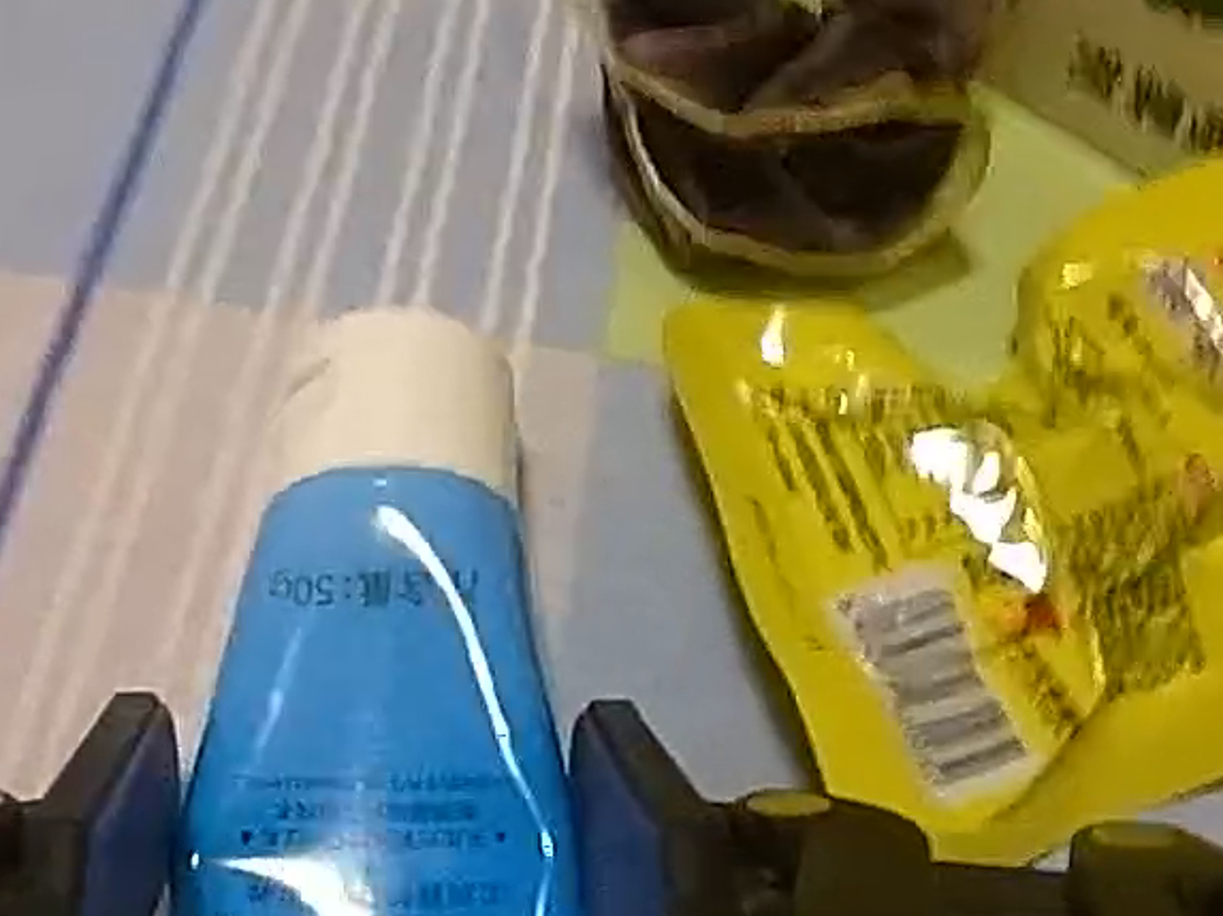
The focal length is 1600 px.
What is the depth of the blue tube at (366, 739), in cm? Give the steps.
Actual span: about 3.3 cm
Edges: (201, 739), (558, 739)
Apparent span = 558 - 201 = 357 px
Distance from the camera = focal length * actual span / apparent span = 1600 * 3.3 / 357 = 14.8 cm
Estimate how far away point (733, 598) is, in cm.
18.9
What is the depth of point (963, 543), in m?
0.176
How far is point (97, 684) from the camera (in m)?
0.186
